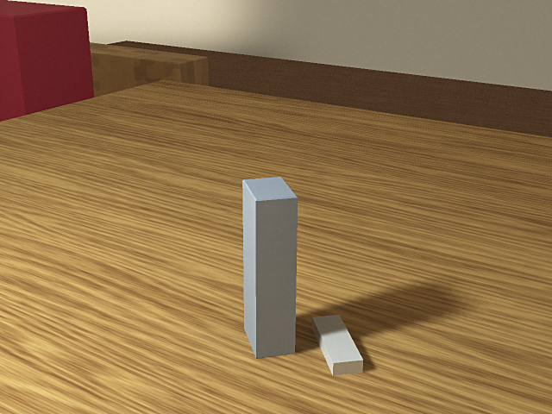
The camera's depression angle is 22 degrees.
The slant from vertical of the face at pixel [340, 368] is 0 degrees.
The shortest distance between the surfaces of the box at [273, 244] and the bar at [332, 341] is 20 millimetres.
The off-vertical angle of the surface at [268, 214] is 0 degrees.
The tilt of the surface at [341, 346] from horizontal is 0 degrees.
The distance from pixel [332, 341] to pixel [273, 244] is 88 millimetres.
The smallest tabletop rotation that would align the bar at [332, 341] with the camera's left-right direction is 79 degrees.
